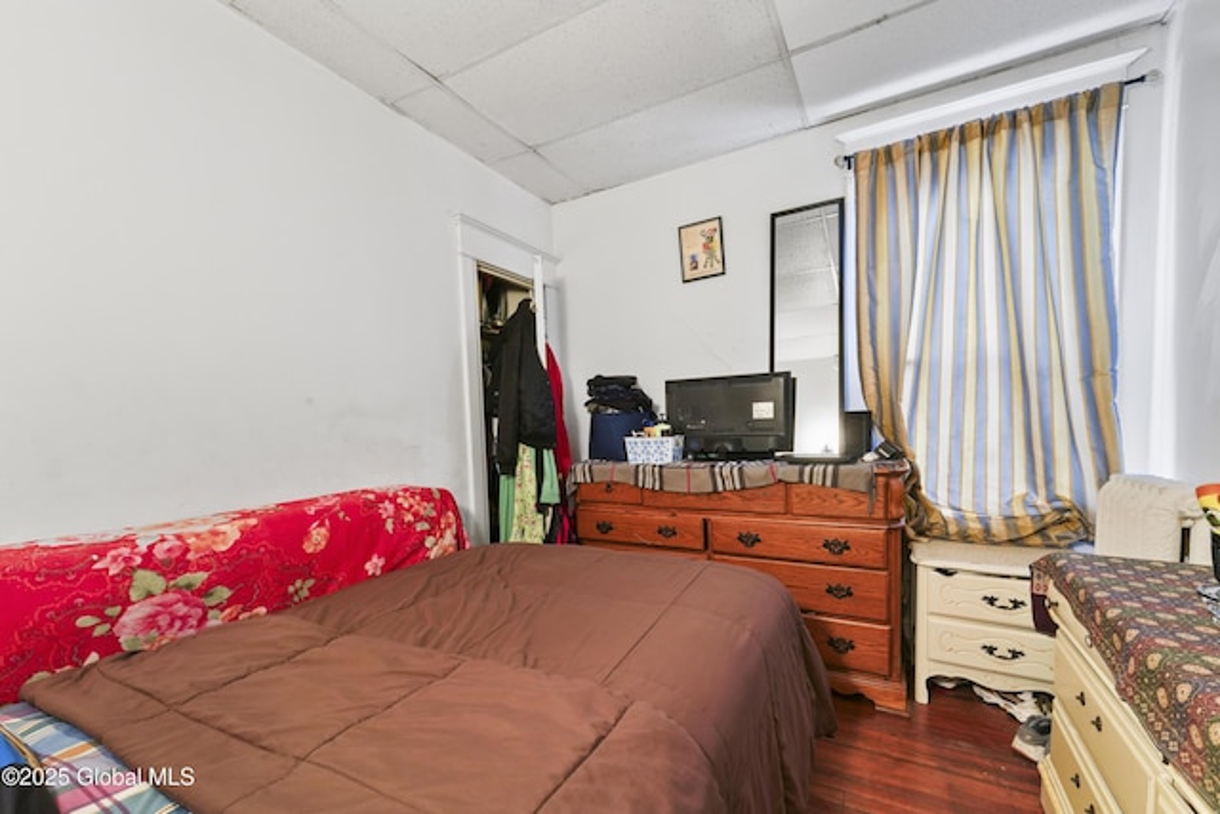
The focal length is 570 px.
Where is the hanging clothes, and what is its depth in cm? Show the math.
Location: (523, 431)
Opposite edges: (519, 305), (527, 540)
Size in pixels = √((527 - 519)² + (540 - 305)²) = 235 px
Actual size ≈ 98.6 cm
Distance from the camera = focal length · actual size / size in pixels = 570 · 98.6 / 235 = 239.2 cm
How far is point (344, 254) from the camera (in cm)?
191.8
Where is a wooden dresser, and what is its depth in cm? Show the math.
Location: (790, 549)
Opposite edges: (580, 485), (900, 607)
Size in pixels = √((900 - 580)² + (607 - 485)²) = 342 px
Actual size ≈ 119.7 cm
Distance from the camera = focal length · actual size / size in pixels = 570 · 119.7 / 342 = 199.5 cm
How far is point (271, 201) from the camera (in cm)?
173.1
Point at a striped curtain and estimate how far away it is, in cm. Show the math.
Location: (996, 317)
Opposite edges: (996, 119), (996, 542)
Size in pixels = 542 - 119 = 423 px
Actual size ≈ 149.6 cm
Distance from the camera = focal length · actual size / size in pixels = 570 · 149.6 / 423 = 201.6 cm
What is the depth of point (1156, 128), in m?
1.839
